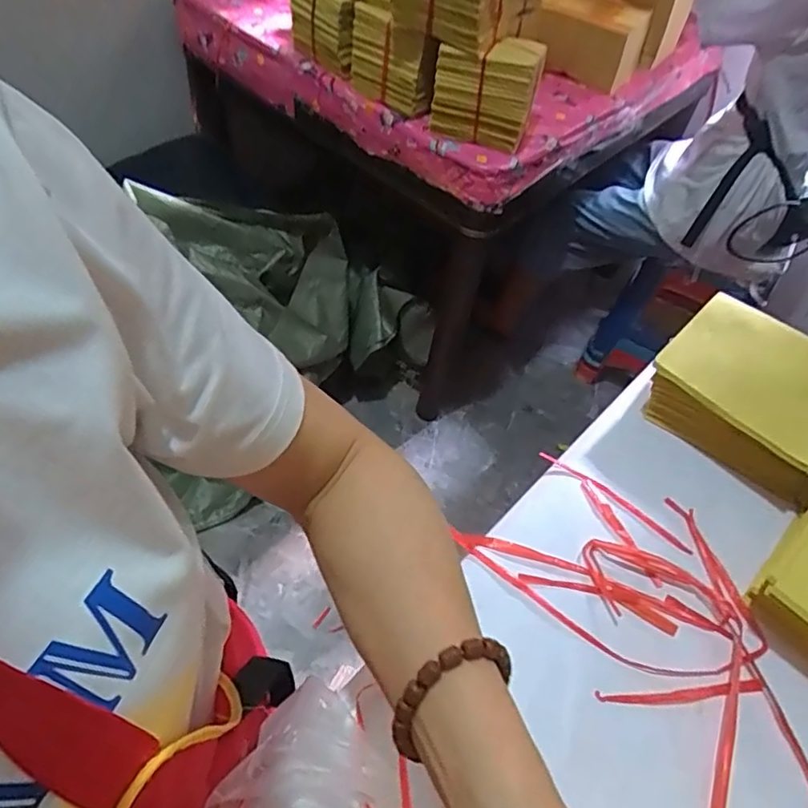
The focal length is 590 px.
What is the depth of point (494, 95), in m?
0.97
